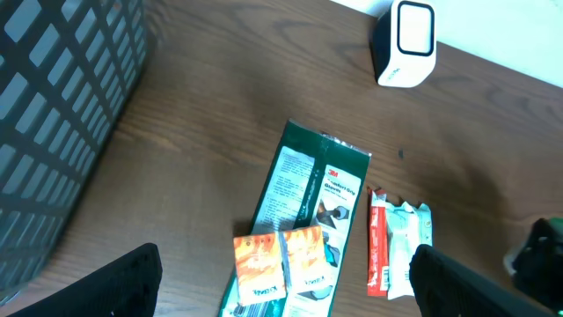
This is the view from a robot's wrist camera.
Query: How far is the green packet at x=311, y=190 displaced sideways from the gripper fingers?
Options: left 4cm | right 4cm
Result: right 4cm
Query: How far is the red packet at x=378, y=274 displaced sideways from the gripper fingers?
Options: left 13cm | right 13cm
Result: right 13cm
Query: Along the gripper's pointing direction, would the red packet at x=378, y=274 lie beyond a 30cm advance?
Options: No | Yes
Result: No
Query: Tell me the along-axis distance from the gripper's tips to the green packet at x=311, y=190.
Options: 27cm | 10cm | 16cm
Result: 27cm
Query: Self-check: in my camera frame, up or down to aim at the red packet at x=378, y=274?
Options: up | down
Result: down
